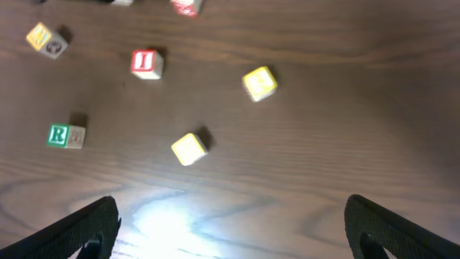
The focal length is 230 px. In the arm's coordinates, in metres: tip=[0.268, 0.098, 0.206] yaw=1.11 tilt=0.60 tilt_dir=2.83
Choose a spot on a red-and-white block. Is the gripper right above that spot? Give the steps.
Red-and-white block: pixel (147, 60)
Spot straight below the gripper: (245, 181)
Gap right in the picture ≈ -0.125 m
Gap up in the picture ≈ 0.158 m
Picture right, in the arm's axes = (cos(yaw), sin(yaw)) = (cos(1.11), sin(1.11)) = (0.445, 0.896)
Picture up, in the arm's axes = (-sin(yaw), cos(yaw)) = (-0.896, 0.445)
Move = gap right × picture right + gap up × picture up = -0.125 × (0.445, 0.896) + 0.158 × (-0.896, 0.445) = (-0.197, -0.042) m
New position = tip + move = (0.268, 0.098) + (-0.197, -0.042) = (0.071, 0.056) m
Length of the move = √((-0.197)² + (-0.042)²) = 0.201 m
Lined up (within 0.02 m)? 0.201 ≥ 0.02, so no
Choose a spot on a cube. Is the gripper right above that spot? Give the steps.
Cube: pixel (66, 136)
Spot straight below the gripper: (245, 181)
Gap right in the picture ≈ -0.234 m
Gap up in the picture ≈ 0.058 m
Picture right, in the arm's axes = (cos(yaw), sin(yaw)) = (cos(1.11), sin(1.11)) = (0.445, 0.896)
Picture up, in the arm's axes = (-sin(yaw), cos(yaw)) = (-0.896, 0.445)
Move = gap right × picture right + gap up × picture up = -0.234 × (0.445, 0.896) + 0.058 × (-0.896, 0.445) = (-0.156, -0.184) m
New position = tip + move = (0.268, 0.098) + (-0.156, -0.184) = (0.112, -0.086) m
Length of the move = √((-0.156)² + (-0.184)²) = 0.241 m
Lined up (within 0.02 m)? 0.241 ≥ 0.02, so no
